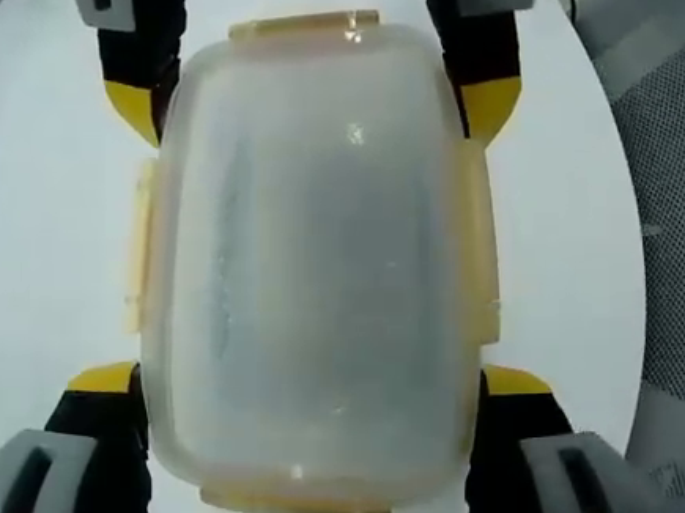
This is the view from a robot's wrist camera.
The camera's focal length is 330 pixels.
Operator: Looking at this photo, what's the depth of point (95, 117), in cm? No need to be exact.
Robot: 20 cm
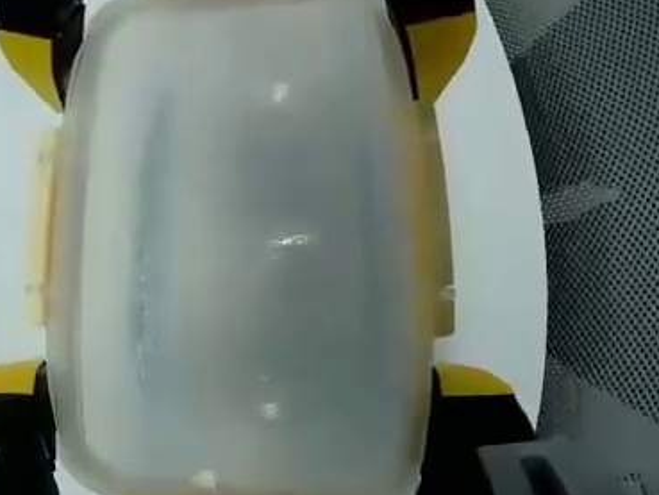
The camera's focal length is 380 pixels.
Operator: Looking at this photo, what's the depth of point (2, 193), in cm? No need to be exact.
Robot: 16 cm
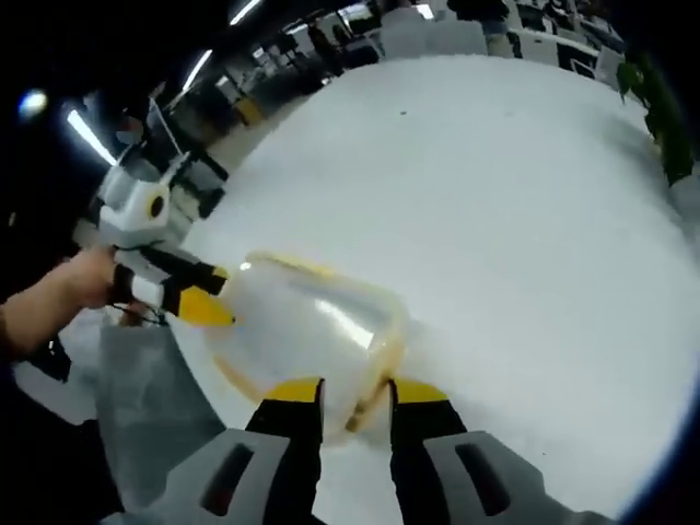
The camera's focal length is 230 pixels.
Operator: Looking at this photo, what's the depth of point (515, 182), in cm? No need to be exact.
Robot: 21 cm
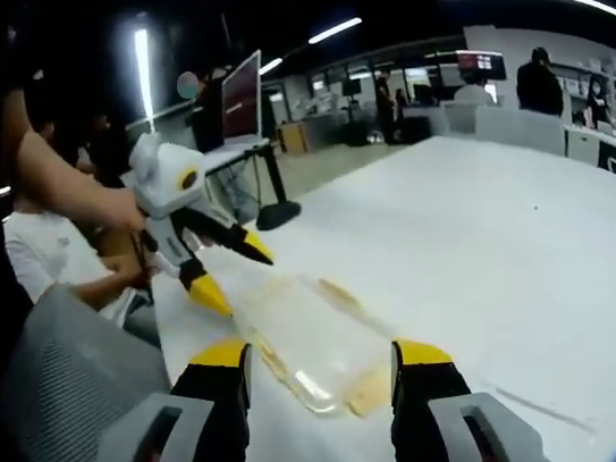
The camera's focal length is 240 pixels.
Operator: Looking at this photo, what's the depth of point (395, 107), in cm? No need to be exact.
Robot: 353 cm
